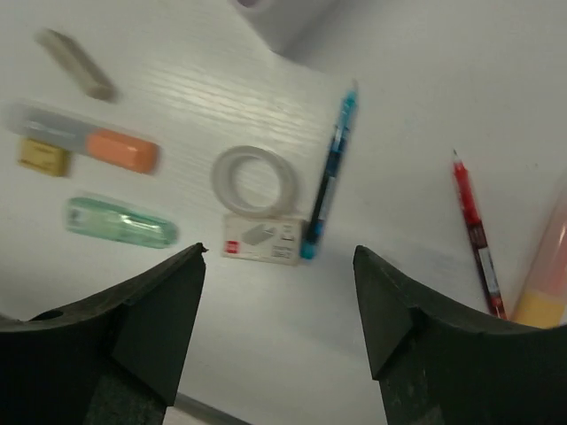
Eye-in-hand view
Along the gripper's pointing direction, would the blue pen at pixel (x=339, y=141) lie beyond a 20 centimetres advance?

No

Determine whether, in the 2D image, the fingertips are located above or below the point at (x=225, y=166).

Below

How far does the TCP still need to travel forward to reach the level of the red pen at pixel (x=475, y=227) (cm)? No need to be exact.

5

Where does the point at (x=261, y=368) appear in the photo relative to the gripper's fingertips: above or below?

Below

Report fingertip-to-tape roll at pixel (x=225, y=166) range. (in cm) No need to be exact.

11

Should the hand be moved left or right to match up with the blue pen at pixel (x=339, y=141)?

right

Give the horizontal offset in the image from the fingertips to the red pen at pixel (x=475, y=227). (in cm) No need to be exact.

right by 12

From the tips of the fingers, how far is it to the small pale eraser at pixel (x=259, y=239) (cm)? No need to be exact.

9

